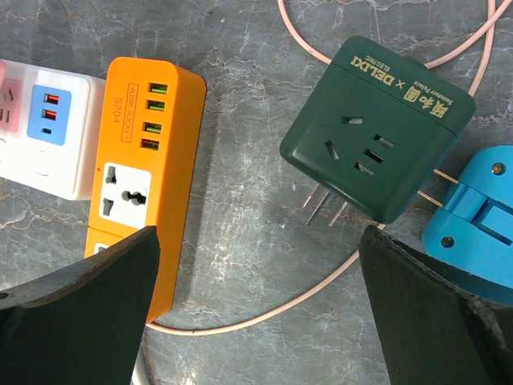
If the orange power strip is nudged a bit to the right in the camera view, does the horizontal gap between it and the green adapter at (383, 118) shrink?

Yes.

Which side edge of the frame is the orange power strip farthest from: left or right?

Right.

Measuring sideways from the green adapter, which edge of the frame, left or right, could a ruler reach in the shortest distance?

Right.

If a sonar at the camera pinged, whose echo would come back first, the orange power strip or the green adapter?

The green adapter.

